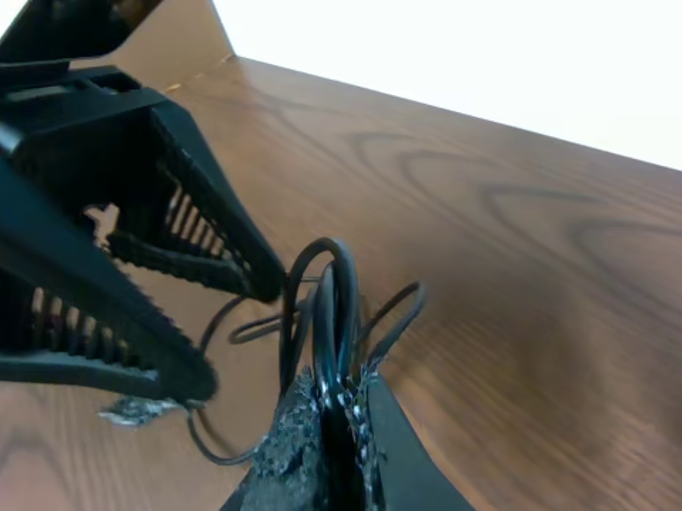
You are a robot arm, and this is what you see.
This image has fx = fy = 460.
(1) Distance of point (586, 39) from camera < 7.3 inches?
Solution: No
(2) Distance of point (677, 92) from camera < 20 inches?
Solution: Yes
(3) Distance of point (628, 376) from camera < 5 inches?
Solution: No
(4) Distance of point (421, 395) from camera < 20 inches?
Solution: Yes
(5) Distance of point (132, 20) from camera < 10 inches?
Solution: Yes
